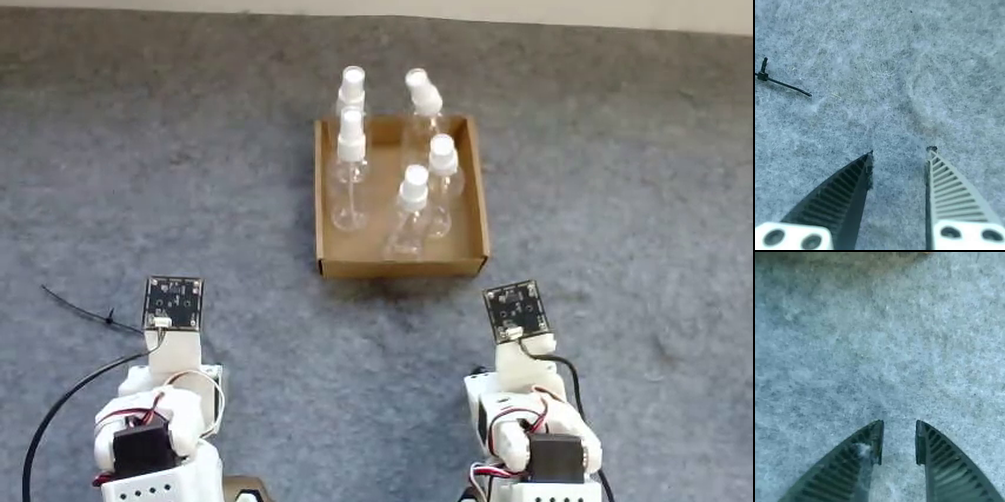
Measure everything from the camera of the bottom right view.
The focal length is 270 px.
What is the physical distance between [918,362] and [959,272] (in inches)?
2.09

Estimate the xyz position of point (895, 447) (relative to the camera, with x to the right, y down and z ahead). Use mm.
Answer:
(8, 34, 129)

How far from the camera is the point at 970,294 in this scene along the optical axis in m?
0.137

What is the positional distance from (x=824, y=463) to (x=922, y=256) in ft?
0.363

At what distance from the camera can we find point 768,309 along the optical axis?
0.137m

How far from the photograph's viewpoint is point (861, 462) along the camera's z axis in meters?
0.096

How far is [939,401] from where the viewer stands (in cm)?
13.1

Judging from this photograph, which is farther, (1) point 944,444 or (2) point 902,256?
(2) point 902,256

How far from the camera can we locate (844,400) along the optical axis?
5.19 inches

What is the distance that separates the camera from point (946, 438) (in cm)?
10.9

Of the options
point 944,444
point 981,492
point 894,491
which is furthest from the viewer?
point 894,491

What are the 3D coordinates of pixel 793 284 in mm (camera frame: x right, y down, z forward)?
(-42, -46, 139)

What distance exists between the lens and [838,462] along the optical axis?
0.308ft

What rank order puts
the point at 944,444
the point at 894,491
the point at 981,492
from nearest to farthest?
the point at 981,492 → the point at 944,444 → the point at 894,491

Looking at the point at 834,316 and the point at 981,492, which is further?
the point at 834,316

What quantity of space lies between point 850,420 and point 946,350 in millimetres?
58

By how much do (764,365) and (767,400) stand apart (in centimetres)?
1.7

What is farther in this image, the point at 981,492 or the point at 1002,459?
the point at 1002,459

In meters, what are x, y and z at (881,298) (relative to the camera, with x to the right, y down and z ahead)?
(0.001, -0.039, 0.137)

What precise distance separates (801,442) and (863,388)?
0.037 meters

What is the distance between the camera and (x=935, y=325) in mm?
135

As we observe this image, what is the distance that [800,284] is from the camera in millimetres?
139

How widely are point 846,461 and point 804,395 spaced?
0.049 metres
